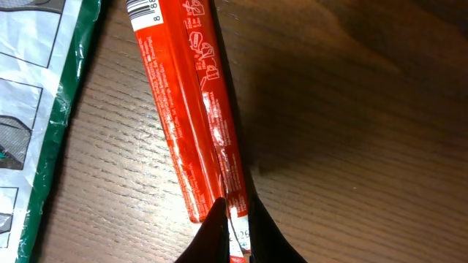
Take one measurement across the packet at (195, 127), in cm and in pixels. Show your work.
Real span ≈ 2.7 cm
Edge pixels: (166, 137), (231, 117)
Span in the image = sqrt((231 - 166)^2 + (137 - 117)^2) = 68 px
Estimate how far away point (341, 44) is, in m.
0.091
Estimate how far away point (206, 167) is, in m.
0.095
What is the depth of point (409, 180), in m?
0.106
